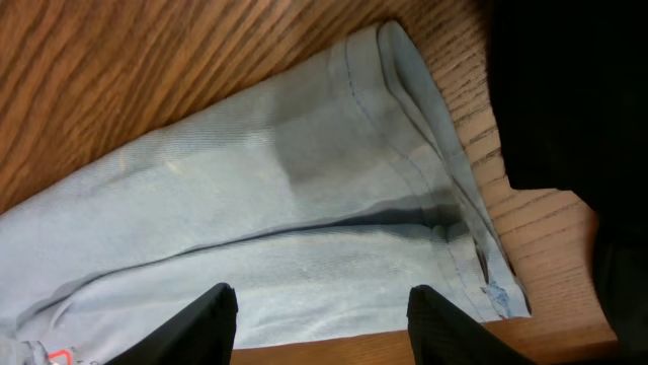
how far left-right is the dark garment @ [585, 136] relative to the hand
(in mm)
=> right: 69
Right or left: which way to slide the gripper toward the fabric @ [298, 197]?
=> left
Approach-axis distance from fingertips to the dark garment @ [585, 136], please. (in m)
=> 0.011
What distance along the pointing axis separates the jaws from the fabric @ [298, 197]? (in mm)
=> 62
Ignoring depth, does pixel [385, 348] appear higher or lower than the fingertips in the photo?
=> lower
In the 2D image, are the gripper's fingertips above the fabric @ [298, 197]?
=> no
